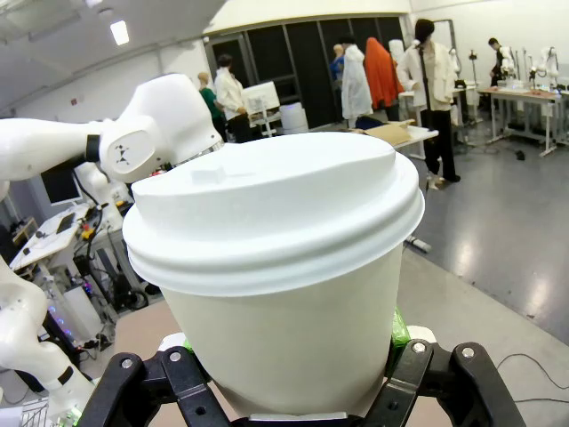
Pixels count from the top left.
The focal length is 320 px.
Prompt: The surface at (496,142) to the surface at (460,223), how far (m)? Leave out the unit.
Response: 2.545

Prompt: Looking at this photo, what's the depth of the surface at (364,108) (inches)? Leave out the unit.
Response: 137.2

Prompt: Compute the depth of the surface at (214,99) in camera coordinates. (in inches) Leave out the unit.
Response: 168.0

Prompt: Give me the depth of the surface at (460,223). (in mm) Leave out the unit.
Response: 2371

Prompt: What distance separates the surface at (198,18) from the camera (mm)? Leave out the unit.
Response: 4296

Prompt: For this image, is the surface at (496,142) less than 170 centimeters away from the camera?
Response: No.

